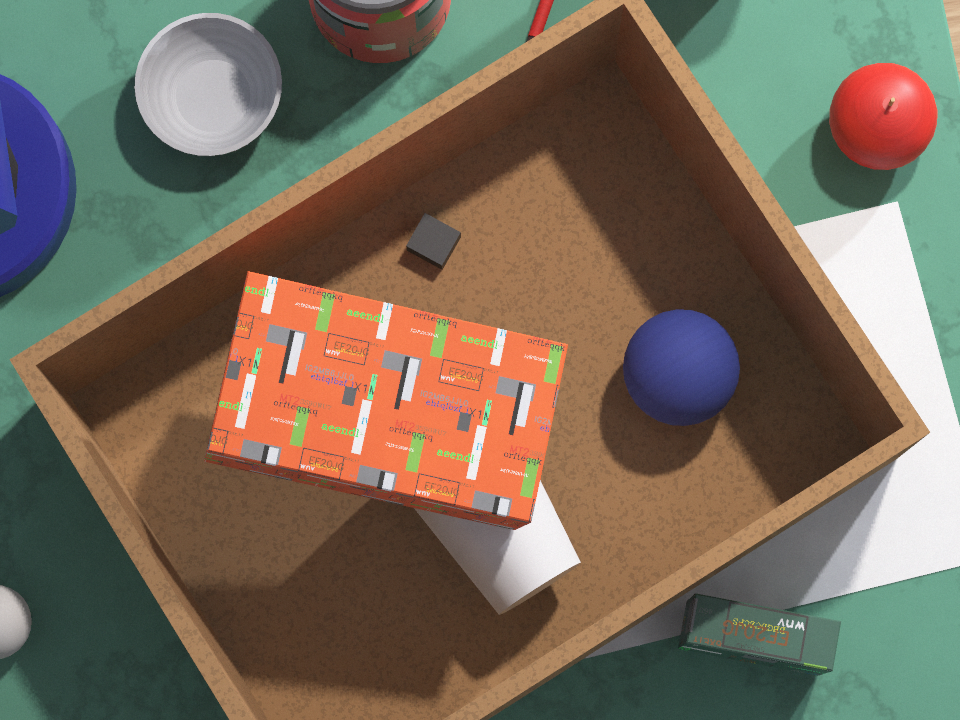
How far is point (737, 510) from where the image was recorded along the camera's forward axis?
1543 mm

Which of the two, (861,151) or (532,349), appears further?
(861,151)

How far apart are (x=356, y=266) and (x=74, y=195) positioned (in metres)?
0.172

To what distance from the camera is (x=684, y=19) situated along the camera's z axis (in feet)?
5.225

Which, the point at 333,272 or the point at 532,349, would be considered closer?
the point at 532,349

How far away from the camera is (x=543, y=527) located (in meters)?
1.479

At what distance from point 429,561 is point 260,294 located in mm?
220

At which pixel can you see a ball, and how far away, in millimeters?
(681,367), 1489 millimeters

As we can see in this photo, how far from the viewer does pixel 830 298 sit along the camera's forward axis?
1.443m

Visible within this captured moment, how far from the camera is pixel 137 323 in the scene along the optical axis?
4.885 ft

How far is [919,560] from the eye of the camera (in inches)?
60.65

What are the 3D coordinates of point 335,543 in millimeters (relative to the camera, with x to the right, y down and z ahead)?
(-84, 107, 1541)

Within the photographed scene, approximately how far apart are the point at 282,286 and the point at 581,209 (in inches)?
9.36

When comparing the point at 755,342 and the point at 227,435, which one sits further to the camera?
the point at 755,342

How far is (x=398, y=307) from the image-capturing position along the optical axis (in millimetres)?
1414

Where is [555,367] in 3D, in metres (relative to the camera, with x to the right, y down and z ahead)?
(0.040, 0.004, 1.420)

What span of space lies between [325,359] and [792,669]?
0.334 m

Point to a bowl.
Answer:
(208, 84)

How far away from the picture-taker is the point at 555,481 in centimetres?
154.6
